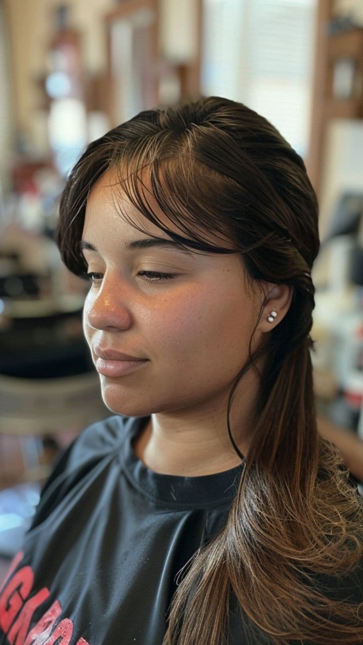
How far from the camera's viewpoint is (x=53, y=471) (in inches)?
39.7

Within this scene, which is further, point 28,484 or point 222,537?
point 28,484

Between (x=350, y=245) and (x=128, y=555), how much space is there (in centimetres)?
124

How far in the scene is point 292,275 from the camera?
71cm

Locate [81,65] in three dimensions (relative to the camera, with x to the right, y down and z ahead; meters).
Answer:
(-0.58, -1.51, 3.73)

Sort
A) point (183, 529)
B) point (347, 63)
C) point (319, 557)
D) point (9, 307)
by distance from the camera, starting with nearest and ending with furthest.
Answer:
point (319, 557), point (183, 529), point (347, 63), point (9, 307)

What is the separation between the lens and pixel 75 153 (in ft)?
13.0

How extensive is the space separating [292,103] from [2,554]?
5.76 ft

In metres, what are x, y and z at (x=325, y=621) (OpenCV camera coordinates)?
(0.14, 0.29, 0.59)

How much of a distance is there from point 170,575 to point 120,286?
1.10 ft

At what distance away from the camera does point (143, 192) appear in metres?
0.66

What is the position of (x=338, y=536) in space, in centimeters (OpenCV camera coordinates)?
(16, 22, 65)

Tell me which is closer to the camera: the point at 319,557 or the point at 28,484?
the point at 319,557

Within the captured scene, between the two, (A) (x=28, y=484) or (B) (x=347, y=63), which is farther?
(A) (x=28, y=484)

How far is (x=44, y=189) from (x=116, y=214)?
364 cm

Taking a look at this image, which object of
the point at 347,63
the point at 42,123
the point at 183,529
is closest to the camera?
the point at 183,529

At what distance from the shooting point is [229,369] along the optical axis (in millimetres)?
702

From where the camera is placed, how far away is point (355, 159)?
1.78m

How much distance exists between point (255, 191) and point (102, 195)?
0.56 feet

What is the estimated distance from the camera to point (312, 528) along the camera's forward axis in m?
0.66

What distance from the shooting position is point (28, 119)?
16.4ft

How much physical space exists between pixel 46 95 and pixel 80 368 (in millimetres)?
2594

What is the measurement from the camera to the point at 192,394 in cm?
70
